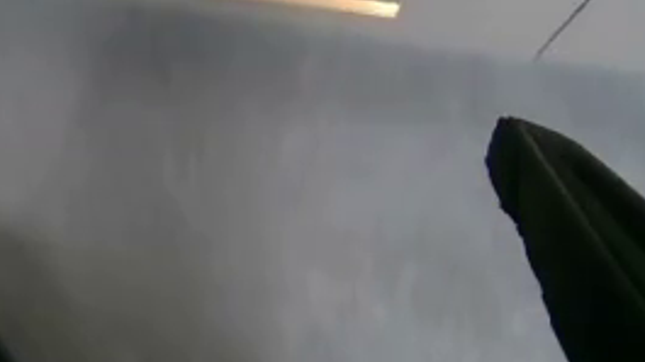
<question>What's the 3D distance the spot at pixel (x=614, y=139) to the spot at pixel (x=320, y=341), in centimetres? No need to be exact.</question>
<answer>33 cm.</answer>
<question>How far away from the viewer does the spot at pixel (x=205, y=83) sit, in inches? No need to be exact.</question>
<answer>31 in.</answer>
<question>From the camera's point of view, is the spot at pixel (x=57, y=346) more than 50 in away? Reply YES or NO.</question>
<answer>NO.</answer>
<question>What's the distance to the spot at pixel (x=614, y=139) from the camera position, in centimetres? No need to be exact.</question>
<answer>81 cm.</answer>
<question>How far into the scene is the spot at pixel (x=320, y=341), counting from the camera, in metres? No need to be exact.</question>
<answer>0.75 m.</answer>
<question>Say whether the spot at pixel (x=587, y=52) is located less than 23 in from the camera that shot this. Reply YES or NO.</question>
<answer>NO.</answer>
